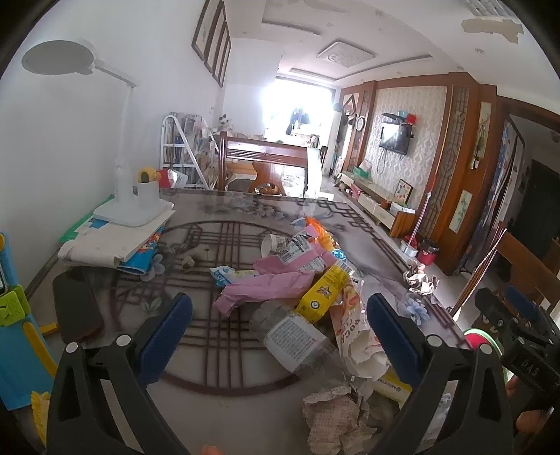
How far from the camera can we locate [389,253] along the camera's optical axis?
1.778ft

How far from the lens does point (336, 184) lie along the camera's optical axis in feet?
13.410

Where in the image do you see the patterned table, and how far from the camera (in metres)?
[217, 357], 0.233 metres

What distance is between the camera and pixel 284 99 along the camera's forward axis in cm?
431.6

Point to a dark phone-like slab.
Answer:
(76, 307)

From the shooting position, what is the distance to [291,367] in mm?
204

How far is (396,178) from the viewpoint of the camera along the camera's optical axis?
9.404 ft

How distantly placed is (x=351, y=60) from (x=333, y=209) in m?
3.404

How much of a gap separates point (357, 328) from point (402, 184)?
3137 millimetres

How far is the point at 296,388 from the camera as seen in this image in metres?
0.211

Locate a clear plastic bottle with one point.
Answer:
[293, 336]

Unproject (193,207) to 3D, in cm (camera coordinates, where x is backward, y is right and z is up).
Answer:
(-60.4, -25.8, 8.6)

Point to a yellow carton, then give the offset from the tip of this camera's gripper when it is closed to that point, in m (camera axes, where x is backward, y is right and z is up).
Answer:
[324,294], offset (-0.158, 0.061, -0.046)

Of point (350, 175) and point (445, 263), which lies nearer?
point (445, 263)

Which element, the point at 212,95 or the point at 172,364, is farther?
the point at 212,95

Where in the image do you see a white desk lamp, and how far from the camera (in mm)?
(126, 196), 445 mm

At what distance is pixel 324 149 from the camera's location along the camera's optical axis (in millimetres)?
791

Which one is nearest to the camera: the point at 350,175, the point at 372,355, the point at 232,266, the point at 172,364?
the point at 372,355

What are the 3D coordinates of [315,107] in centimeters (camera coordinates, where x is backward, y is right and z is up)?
(-451.8, 84.5, 310.0)

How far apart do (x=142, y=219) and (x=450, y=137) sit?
2.868m

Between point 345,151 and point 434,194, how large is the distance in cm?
265.1

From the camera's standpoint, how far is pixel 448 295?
5.072ft
